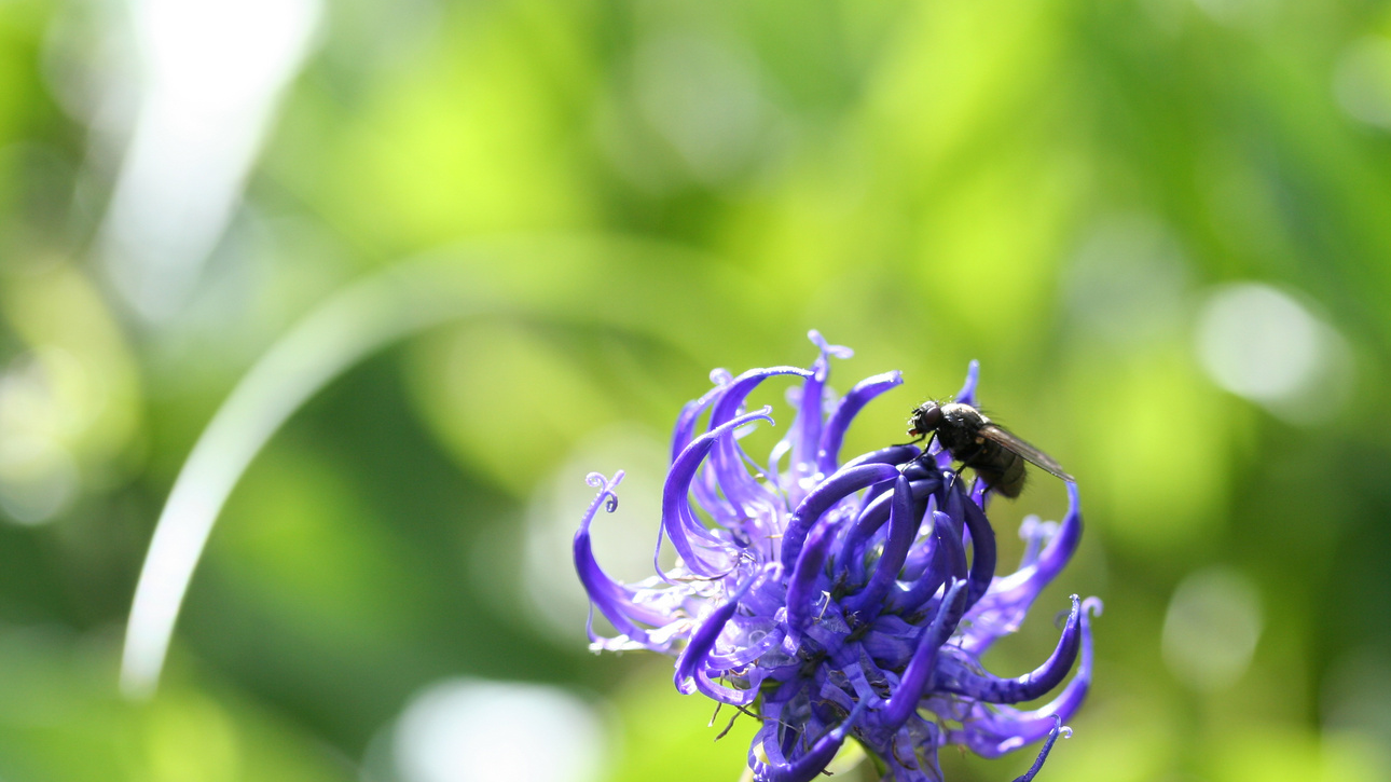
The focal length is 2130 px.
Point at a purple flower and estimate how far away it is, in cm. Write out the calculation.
Location: (844, 598)
Opposite edges: (592, 476), (1054, 741)
Size in pixels = sqrt((1054 - 592)^2 + (741 - 476)^2) = 533 px
Real size ≈ 2.2 cm
Depth = focal length * real size / size in pixels = 2130 * 2.2 / 533 = 8.8 cm
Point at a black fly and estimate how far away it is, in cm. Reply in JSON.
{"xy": [982, 444], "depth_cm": 9.5}
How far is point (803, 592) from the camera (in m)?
0.09
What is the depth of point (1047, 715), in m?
0.09
